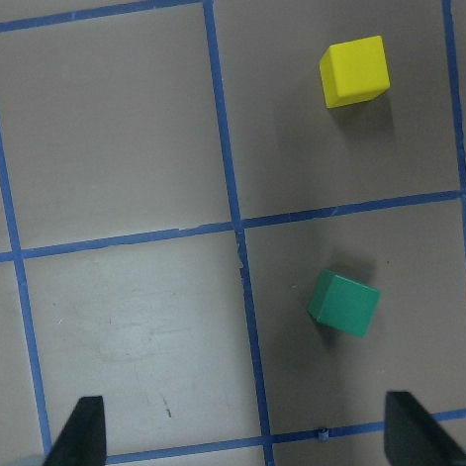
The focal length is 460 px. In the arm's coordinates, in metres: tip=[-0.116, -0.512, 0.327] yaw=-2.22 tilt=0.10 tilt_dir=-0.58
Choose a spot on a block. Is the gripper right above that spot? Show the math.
Block: at (353, 66)
Where the gripper would land: (222, 287)
Gap right in the picture: about 0.126 m
Gap up in the picture: about 0.211 m
Picture right, in the arm's axes = (cos(yaw), sin(yaw)) = (cos(-2.22), sin(-2.22)) = (-0.605, -0.797)
Picture up, in the arm's axes = (-sin(yaw), cos(yaw)) = (0.797, -0.605)
Move = gap right * picture right + gap up * picture up = 0.126 * (-0.605, -0.797) + 0.211 * (0.797, -0.605) = (0.092, -0.228) m
Goal = tip + move = (-0.116, -0.512) + (0.092, -0.228) = (-0.024, -0.740) m
Length of the move = sqrt(0.092^2 + (-0.228)^2) = 0.246 m
Lined up (within 0.02 m)? 0.246 >= 0.02, so no
